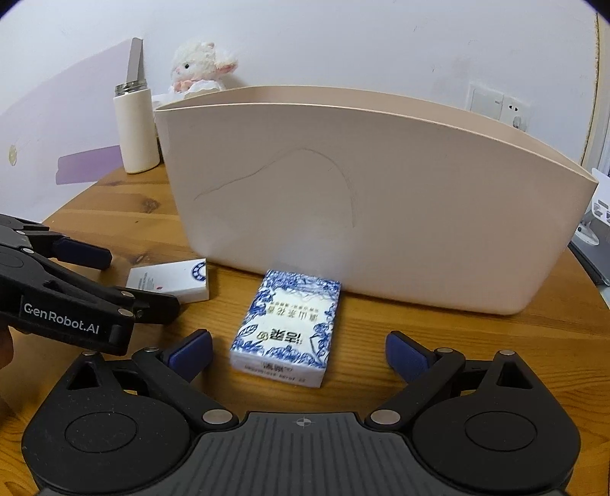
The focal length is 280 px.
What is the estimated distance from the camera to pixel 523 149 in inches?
3.53

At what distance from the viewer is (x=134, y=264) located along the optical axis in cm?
20.9

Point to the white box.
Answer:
(172, 281)

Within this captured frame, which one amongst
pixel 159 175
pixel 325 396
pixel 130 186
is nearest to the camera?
pixel 325 396

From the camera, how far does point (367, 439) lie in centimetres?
5.0

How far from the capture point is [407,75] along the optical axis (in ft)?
1.527

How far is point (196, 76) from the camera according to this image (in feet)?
1.437

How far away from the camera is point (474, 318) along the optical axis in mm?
170

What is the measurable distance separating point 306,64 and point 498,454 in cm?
65.0

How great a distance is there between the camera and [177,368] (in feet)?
0.299

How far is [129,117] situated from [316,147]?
0.382m

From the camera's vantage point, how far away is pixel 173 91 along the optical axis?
0.445 m

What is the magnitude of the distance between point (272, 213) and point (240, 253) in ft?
0.137

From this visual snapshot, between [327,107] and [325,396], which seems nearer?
[327,107]

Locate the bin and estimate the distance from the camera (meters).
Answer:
[366, 198], 0.130 meters

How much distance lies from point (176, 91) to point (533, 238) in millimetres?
614

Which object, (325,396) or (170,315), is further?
(170,315)

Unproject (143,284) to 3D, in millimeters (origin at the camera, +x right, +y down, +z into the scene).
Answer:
(-108, 11, 169)

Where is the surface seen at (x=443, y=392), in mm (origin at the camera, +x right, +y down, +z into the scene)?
(40, 36, 70)

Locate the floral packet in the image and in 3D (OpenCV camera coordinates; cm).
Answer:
(286,324), at (-0.9, 2.8, 13.9)
